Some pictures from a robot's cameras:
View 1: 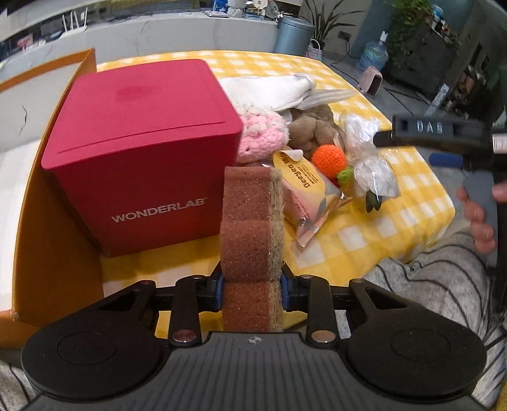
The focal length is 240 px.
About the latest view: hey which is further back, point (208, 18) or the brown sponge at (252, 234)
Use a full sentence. Between the brown sponge at (252, 234) and point (208, 18), the one that lies farther from the camera is point (208, 18).
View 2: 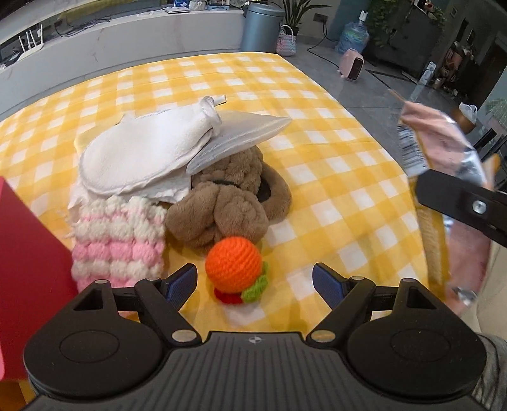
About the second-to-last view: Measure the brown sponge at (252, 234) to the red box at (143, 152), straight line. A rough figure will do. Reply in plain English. Straight-line distance, the brown sponge at (252, 234) to the red box at (143, 152): 7 centimetres.
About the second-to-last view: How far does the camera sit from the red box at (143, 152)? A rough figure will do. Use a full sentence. Along the camera's viewing axis, the red box at (143, 152) is 11 centimetres out.
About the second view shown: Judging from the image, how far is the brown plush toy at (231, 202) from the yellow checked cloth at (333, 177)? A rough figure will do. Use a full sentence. Between the brown plush toy at (231, 202) and the yellow checked cloth at (333, 177), the distance is 15 centimetres.
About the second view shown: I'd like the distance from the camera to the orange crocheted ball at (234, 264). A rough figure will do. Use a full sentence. The range from the camera to the orange crocheted ball at (234, 264) is 15 centimetres.
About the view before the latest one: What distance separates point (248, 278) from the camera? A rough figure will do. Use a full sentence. The range from the camera to point (248, 278) is 11 centimetres.
